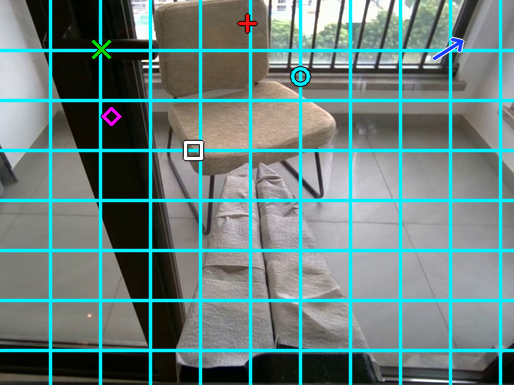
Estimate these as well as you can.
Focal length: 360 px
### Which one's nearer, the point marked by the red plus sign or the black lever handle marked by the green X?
The black lever handle marked by the green X

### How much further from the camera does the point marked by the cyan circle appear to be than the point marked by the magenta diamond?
1.5 m

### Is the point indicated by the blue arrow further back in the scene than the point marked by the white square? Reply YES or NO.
YES

